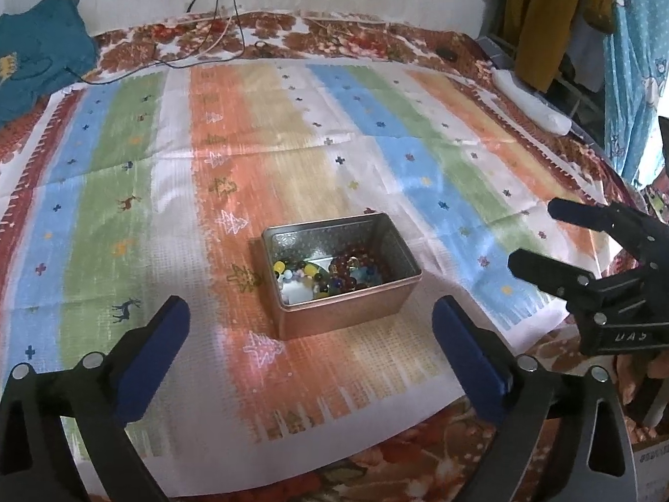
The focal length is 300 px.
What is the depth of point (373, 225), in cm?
34.0
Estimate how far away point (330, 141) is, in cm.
52.3
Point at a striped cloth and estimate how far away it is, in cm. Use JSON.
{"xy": [226, 166], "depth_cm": 44.6}
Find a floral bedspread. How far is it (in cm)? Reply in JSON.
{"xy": [368, 35], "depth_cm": 97.4}
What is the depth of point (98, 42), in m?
0.719
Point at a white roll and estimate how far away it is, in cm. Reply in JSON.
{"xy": [530, 101], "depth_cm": 85.3}
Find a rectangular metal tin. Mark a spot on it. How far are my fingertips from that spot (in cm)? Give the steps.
Where the fingertips would meet: at (309, 294), depth: about 13.1 cm
Rectangular metal tin: at (344, 304), depth: about 25.9 cm
Ahead = object depth - fingertip depth = 25.9 - 13.1 = 12.8 cm
Right of the fingertips: about 3.1 cm
Down from the fingertips: about 4.4 cm
Total distance = sqrt(ahead^2 + right^2 + down^2) = sqrt(12.8^2 + 3.1^2 + 4.4^2) = 13.9 cm
